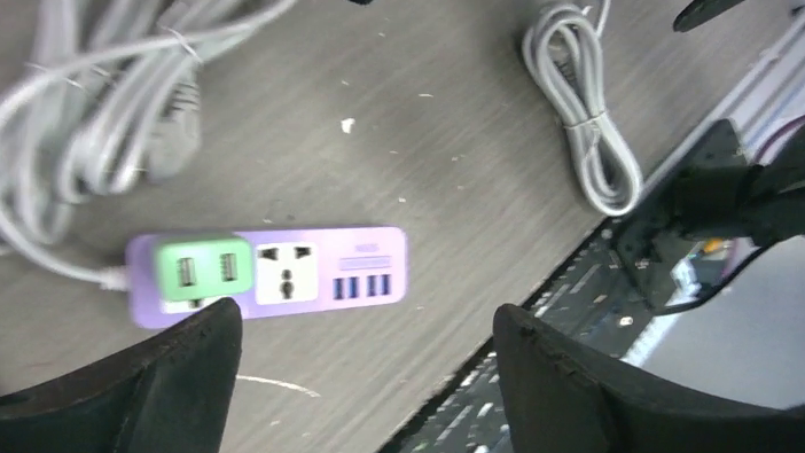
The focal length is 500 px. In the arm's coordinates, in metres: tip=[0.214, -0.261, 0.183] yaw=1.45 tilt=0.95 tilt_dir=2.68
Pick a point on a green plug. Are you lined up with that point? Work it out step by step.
Green plug: at (203, 264)
Going straight down, the gripper lands at: (266, 287)
Offset right in the picture ≈ -0.038 m
Offset up in the picture ≈ 0.014 m
Picture right, in the arm's axes = (cos(yaw), sin(yaw)) = (cos(1.45), sin(1.45)) = (0.121, 0.993)
Picture up, in the arm's axes = (-sin(yaw), cos(yaw)) = (-0.993, 0.121)
Move = offset right × picture right + offset up × picture up = -0.038 × (0.121, 0.993) + 0.014 × (-0.993, 0.121) = (-0.018, -0.036) m
Target = tip + move = (0.214, -0.261) + (-0.018, -0.036) = (0.196, -0.297) m
Length of the move = √((-0.018)² + (-0.036)²) = 0.040 m
Lined up (within 0.02 m)? 0.040 ≥ 0.02, so no
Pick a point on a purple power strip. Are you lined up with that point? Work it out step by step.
Purple power strip: at (351, 275)
Going straight down, the gripper lands at: (266, 287)
Offset right in the picture ≈ 0.052 m
Offset up in the picture ≈ 0.005 m
Picture right, in the arm's axes = (cos(yaw), sin(yaw)) = (cos(1.45), sin(1.45)) = (0.121, 0.993)
Picture up, in the arm's axes = (-sin(yaw), cos(yaw)) = (-0.993, 0.121)
Move = offset right × picture right + offset up × picture up = 0.052 × (0.121, 0.993) + 0.005 × (-0.993, 0.121) = (0.001, 0.052) m
Target = tip + move = (0.214, -0.261) + (0.001, 0.052) = (0.215, -0.209) m
Length of the move = √(0.001² + 0.052²) = 0.052 m
Lined up (within 0.02 m)? 0.052 ≥ 0.02, so no
